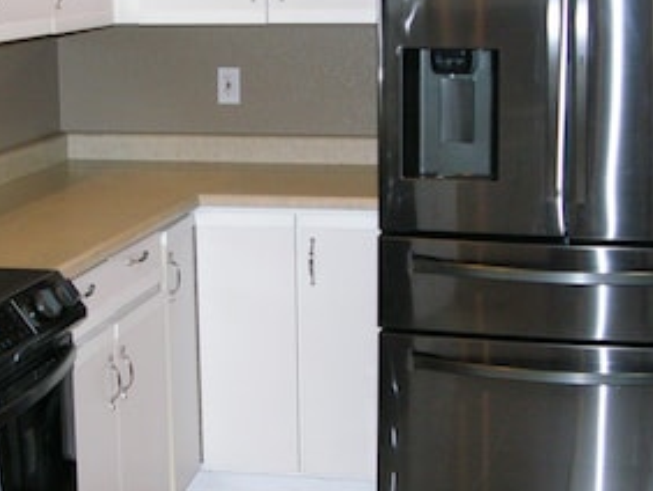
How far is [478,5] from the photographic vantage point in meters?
3.59

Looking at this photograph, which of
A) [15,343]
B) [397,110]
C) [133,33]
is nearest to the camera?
[15,343]

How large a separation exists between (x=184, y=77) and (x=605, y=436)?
1.79 meters

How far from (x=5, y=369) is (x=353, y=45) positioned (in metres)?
2.14

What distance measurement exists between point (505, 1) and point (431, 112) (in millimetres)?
327

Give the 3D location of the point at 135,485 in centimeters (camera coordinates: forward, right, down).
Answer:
(371, -47, 59)

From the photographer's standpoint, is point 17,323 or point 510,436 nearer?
point 17,323

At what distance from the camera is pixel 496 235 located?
369 centimetres

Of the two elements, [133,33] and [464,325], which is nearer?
[464,325]

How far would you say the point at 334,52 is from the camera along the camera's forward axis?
460cm

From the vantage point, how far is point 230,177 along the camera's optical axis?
4.41 m

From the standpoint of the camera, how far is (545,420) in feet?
12.2

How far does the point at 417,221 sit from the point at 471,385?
43 centimetres

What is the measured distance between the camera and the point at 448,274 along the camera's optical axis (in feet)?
12.2

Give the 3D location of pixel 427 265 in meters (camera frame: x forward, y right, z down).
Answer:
(3.74, 0.25, 0.05)

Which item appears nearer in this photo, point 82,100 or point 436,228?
point 436,228

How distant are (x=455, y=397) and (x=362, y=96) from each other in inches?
47.0

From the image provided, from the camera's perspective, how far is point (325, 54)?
460 centimetres

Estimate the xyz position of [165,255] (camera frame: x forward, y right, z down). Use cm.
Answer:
(388, -41, 3)

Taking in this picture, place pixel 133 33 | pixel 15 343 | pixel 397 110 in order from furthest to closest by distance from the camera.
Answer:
pixel 133 33, pixel 397 110, pixel 15 343

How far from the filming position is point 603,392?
12.1 ft

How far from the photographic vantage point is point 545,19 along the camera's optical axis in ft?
11.7

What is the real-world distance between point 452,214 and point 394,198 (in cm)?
15
